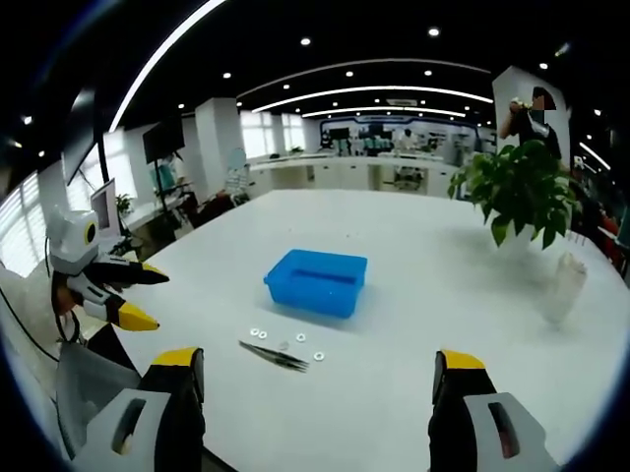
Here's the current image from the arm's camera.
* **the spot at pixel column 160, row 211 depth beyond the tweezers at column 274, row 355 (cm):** 138.1
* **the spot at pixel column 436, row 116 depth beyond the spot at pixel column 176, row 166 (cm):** 211.0
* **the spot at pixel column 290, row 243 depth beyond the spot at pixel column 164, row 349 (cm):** 31.8
